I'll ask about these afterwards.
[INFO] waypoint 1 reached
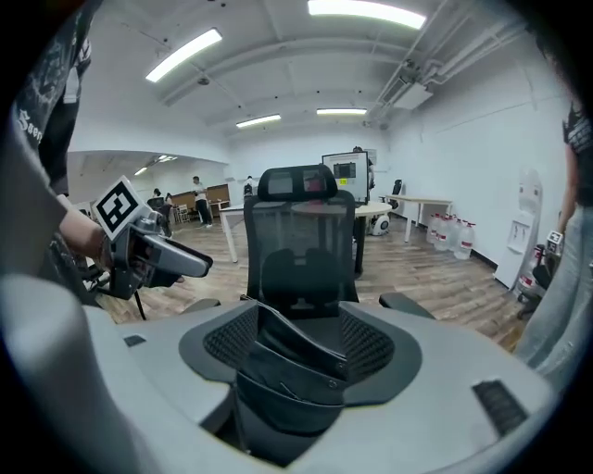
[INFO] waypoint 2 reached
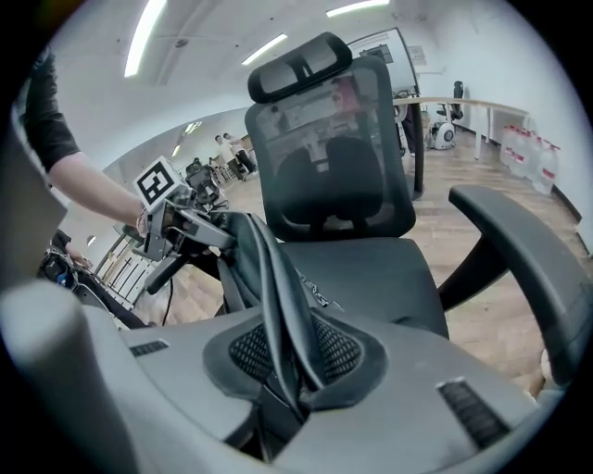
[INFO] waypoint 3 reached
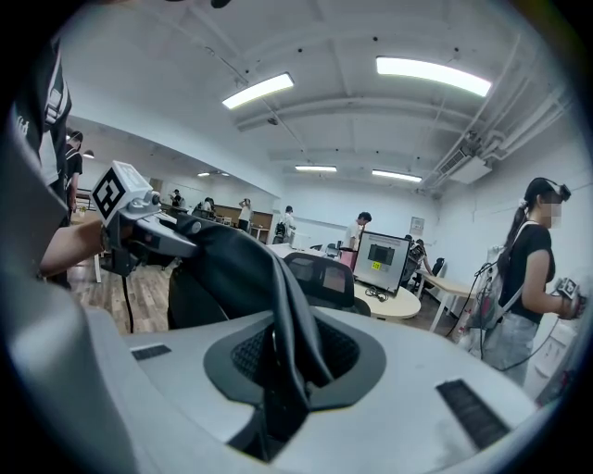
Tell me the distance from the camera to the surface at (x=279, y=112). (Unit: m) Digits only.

2.49

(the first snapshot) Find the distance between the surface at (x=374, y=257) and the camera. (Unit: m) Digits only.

1.76

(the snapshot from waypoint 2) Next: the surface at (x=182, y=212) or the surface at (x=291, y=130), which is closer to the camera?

surface at (x=182, y=212)

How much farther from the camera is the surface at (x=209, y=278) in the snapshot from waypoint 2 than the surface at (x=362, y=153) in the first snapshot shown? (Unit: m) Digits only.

0.21

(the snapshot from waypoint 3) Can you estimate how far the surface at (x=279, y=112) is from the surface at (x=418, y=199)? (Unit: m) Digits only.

4.88

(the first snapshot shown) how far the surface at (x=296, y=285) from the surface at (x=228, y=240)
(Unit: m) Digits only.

1.58

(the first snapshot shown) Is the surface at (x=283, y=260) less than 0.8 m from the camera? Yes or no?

Yes

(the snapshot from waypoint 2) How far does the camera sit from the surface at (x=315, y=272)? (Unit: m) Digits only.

0.35

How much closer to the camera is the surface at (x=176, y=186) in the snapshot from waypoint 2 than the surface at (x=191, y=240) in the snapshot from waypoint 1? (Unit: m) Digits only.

2.82

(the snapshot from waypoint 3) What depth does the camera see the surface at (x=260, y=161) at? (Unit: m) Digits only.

4.40

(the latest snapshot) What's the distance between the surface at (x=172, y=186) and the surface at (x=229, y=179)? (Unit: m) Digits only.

2.97

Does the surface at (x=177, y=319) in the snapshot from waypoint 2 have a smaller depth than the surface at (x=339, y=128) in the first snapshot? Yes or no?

Yes

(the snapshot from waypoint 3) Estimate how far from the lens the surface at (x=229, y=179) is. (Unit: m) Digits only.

6.44

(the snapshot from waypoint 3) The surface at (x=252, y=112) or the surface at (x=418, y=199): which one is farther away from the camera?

surface at (x=418, y=199)

